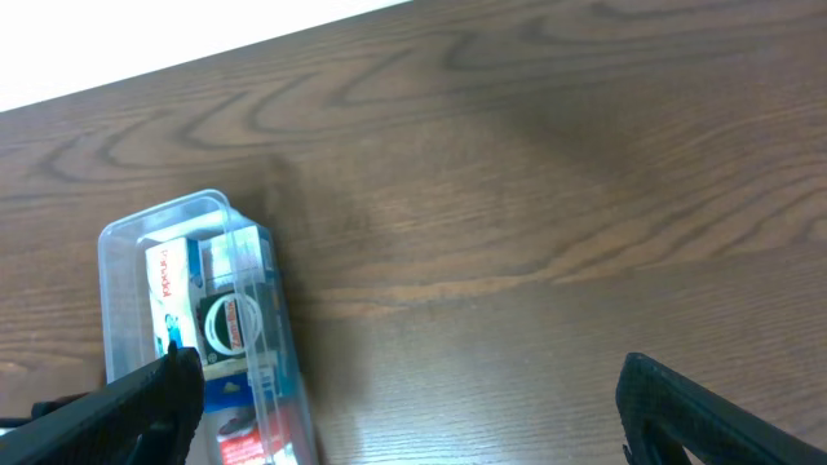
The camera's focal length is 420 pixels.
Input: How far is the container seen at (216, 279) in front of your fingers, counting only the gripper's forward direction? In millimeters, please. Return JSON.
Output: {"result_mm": 279}
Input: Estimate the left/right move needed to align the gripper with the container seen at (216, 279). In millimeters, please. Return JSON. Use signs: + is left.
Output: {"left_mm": 191}
